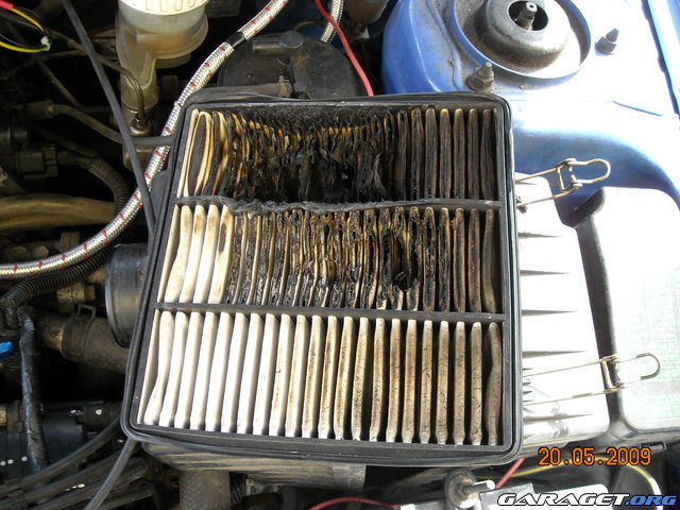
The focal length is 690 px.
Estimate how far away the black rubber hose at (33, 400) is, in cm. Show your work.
Edges: (23, 306), (37, 471)
Actual size ≈ 13.8 cm
Size in pixels = √((37 − 23)² + (471 − 306)²) = 166 px
Depth = focal length × actual size ÷ size in pixels = 690 × 13.8 ÷ 166 = 57.4 cm
